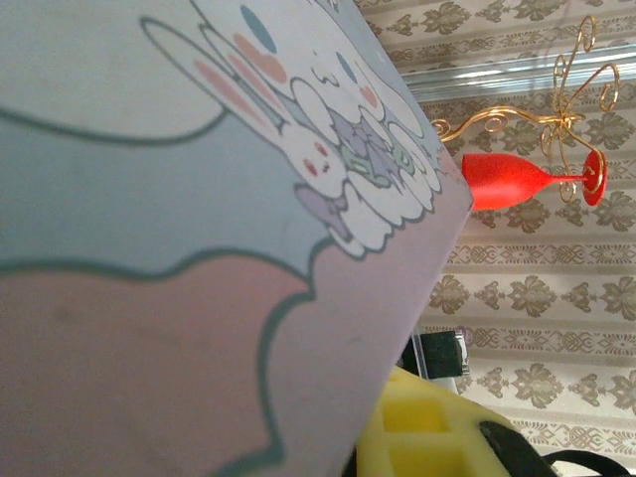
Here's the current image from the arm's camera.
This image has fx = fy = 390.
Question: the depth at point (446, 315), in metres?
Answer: Its depth is about 0.664 m.

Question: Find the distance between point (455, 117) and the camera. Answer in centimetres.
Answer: Close to 72.8 cm.

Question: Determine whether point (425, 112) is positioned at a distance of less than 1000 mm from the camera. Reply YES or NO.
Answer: YES.

